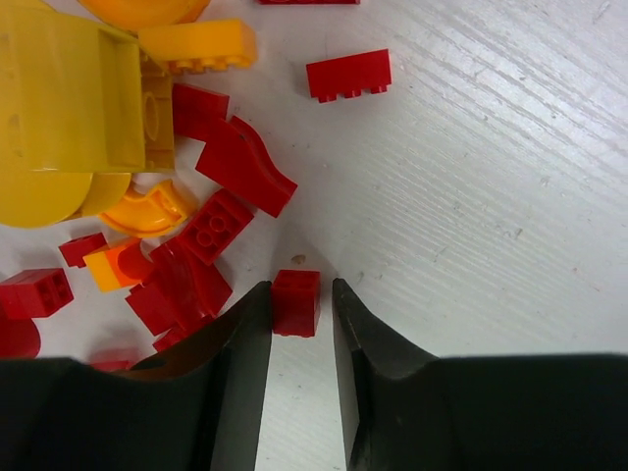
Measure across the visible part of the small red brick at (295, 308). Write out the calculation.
True size ≈ 2.4 cm
Opposite edges: (295, 270), (295, 335)
Size in the image = 335 - 270 = 65 px
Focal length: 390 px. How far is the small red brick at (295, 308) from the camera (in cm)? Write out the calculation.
Distance from the camera = focal length * true size / size in the image = 390 * 2.4 / 65 = 14.4 cm
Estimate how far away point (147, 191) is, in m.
0.146
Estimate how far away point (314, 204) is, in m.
0.141
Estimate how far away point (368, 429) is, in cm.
5.8
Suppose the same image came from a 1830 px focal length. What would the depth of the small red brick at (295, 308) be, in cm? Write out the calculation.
Distance from the camera = focal length * true size / size in the image = 1830 * 2.4 / 65 = 67.6 cm
